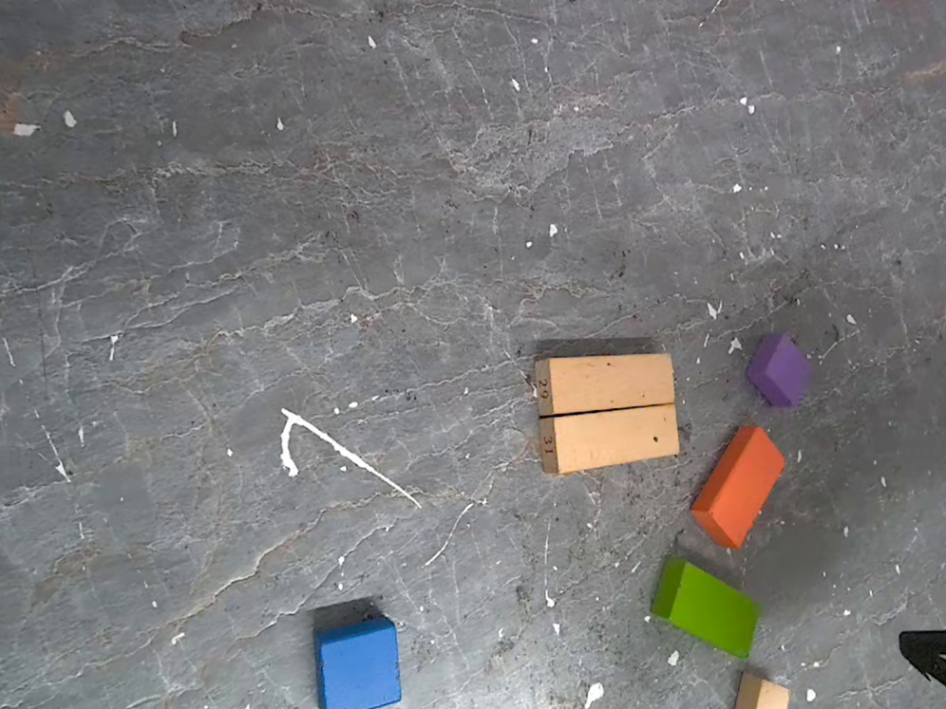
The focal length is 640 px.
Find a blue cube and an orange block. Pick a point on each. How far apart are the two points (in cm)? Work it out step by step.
Blue cube: at (360, 659), depth ≈ 25.1 cm
Orange block: at (728, 509), depth ≈ 34.7 cm
Gap across the image ≈ 18.1 cm
Depth gap = 34.7 − 25.1 = 9.6 cm
Straight-line distance = √(gap across the image² + depth gap²) = √(18.1² + 9.6²) = 20.5 cm
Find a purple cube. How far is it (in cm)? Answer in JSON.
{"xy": [778, 366], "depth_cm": 37.2}
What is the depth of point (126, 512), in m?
0.230
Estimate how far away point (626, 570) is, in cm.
33.0
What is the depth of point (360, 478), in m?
0.270
